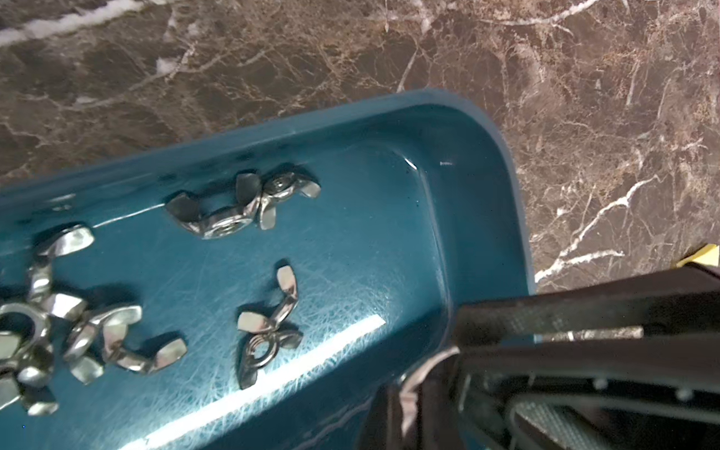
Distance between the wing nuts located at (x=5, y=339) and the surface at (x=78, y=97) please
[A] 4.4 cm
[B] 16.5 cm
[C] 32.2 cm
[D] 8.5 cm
[D]
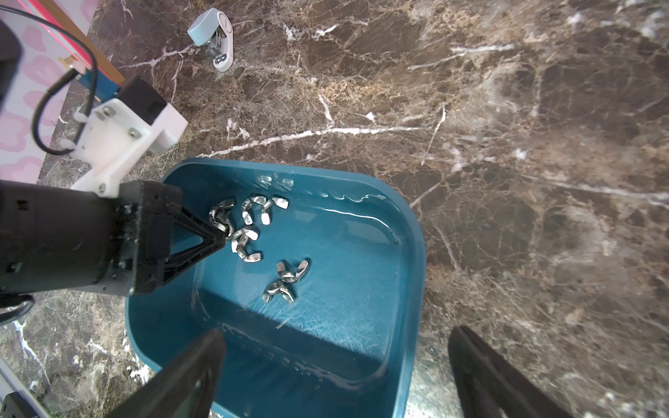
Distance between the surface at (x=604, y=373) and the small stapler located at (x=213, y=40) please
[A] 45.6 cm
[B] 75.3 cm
[A]
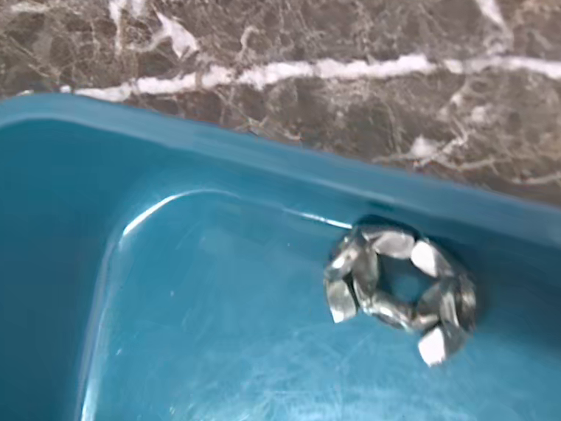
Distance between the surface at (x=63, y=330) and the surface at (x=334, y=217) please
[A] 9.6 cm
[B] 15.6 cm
[A]
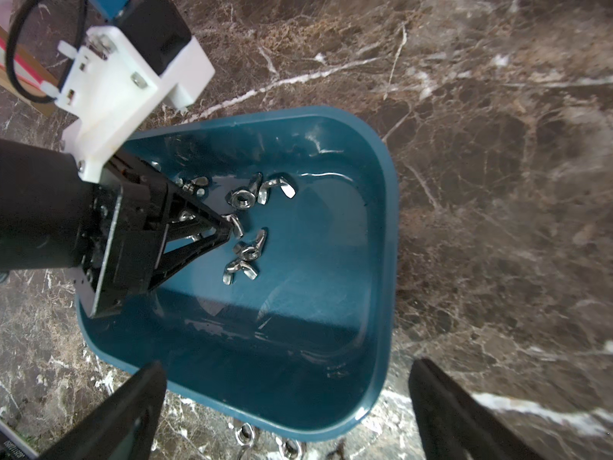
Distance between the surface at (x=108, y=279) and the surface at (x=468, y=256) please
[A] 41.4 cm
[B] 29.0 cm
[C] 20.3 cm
[C]
